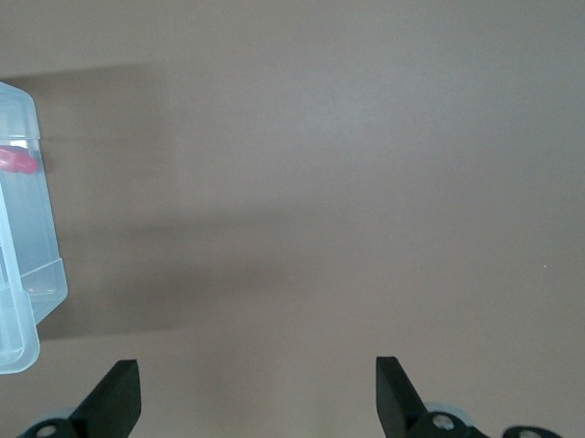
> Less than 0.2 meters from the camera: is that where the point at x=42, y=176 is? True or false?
False
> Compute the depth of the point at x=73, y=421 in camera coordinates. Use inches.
4.4 inches
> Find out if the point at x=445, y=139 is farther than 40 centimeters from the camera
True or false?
True
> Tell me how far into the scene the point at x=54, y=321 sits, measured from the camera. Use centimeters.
65.1 centimeters
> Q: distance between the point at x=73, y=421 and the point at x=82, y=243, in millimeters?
586 millimeters
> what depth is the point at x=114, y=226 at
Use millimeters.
627 millimeters
